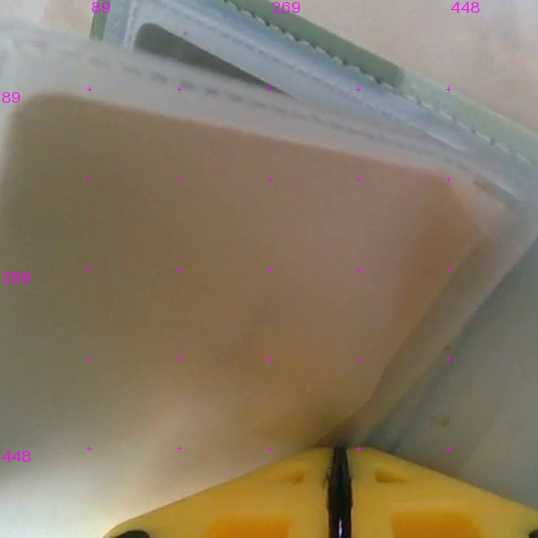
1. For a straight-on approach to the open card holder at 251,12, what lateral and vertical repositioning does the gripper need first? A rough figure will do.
Move 1cm to the left and 7cm up to align with the open card holder at 251,12.
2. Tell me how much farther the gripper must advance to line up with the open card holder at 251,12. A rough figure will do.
That'd be 3cm.
